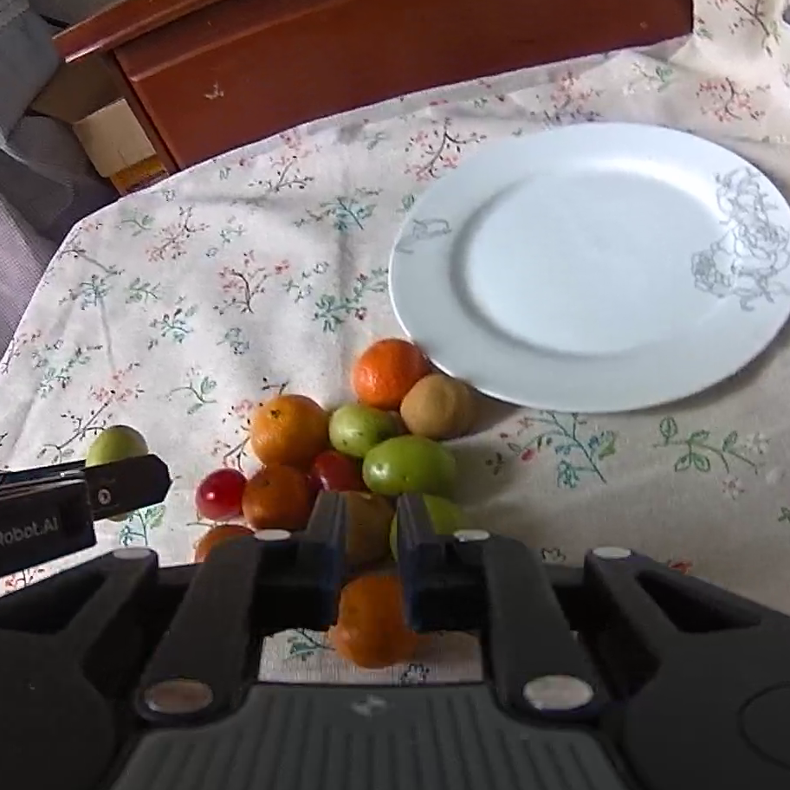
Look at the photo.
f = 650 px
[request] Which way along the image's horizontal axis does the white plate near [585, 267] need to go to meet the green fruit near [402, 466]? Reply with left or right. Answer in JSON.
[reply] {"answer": "left"}
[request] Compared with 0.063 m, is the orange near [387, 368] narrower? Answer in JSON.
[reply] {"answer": true}
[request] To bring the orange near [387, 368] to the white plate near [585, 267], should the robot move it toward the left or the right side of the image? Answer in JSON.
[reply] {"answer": "right"}
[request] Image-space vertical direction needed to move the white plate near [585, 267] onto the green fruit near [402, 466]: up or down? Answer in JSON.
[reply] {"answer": "down"}
